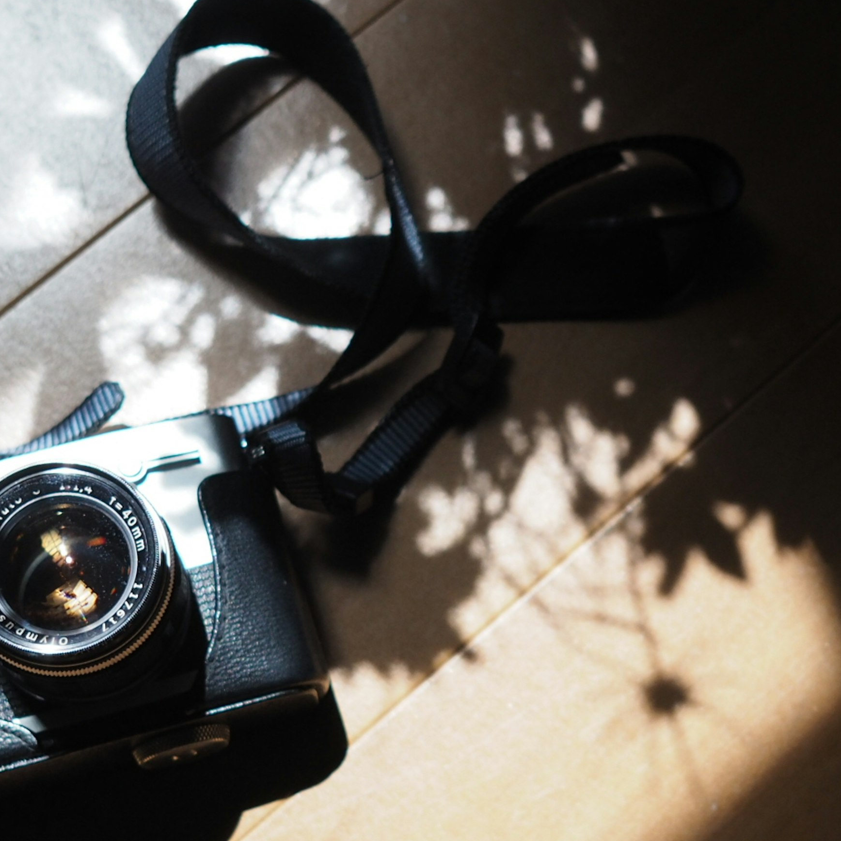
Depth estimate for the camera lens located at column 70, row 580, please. 15 in
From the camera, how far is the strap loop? 18 in
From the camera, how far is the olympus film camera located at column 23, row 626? 14 in
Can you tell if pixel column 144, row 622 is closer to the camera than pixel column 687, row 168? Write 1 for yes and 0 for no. 1
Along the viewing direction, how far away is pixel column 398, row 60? 19 in
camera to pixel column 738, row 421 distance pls 18 in
